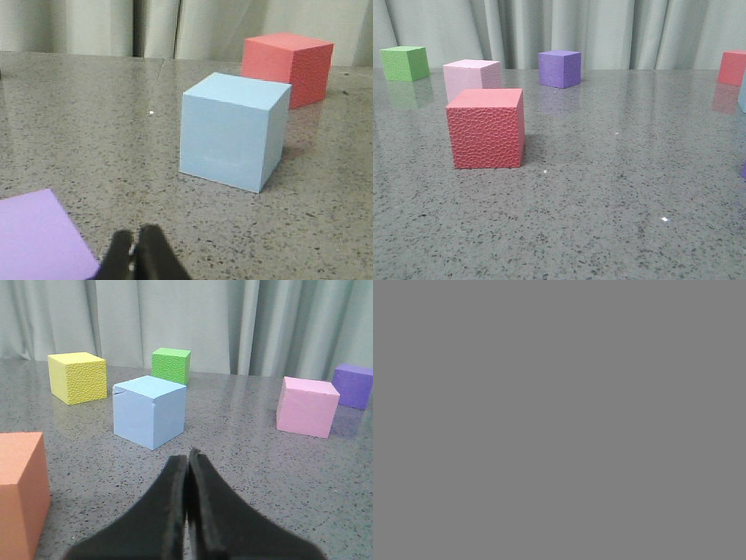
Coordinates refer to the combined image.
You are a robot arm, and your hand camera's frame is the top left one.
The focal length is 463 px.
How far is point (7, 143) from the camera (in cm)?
37.9
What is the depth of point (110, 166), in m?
0.346
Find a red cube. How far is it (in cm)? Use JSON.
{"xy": [288, 64], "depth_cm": 43.9}
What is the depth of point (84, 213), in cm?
29.1
